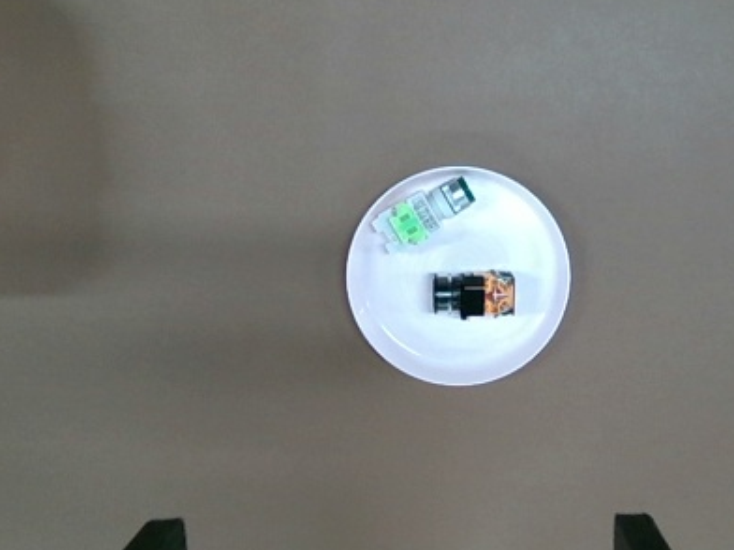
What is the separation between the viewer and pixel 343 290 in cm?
62.6

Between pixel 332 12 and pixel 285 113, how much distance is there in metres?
0.089

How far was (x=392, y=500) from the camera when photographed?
657 mm

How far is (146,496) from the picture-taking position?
0.685 m

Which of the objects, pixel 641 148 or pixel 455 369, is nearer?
pixel 641 148

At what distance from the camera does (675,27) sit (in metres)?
0.551

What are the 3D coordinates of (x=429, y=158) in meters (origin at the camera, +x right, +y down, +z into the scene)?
(0.053, -0.097, 0.596)

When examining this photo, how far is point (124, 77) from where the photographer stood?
61.4 cm

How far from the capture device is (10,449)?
69.2cm

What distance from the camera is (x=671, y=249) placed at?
58.4 cm

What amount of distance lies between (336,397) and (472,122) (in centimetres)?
26.5

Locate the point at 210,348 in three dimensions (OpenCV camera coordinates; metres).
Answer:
(-0.134, 0.064, 0.650)

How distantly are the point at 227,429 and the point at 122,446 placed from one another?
98mm

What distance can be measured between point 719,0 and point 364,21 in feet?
0.931

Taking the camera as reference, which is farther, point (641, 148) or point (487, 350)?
point (487, 350)

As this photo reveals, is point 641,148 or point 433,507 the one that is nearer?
point 641,148

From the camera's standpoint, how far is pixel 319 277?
0.627m

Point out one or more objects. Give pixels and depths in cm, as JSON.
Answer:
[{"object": "green component", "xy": [420, 214], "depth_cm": 57.6}, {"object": "orange switch", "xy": [476, 298], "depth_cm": 58.3}, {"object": "pink plate", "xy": [407, 341], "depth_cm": 62.4}]
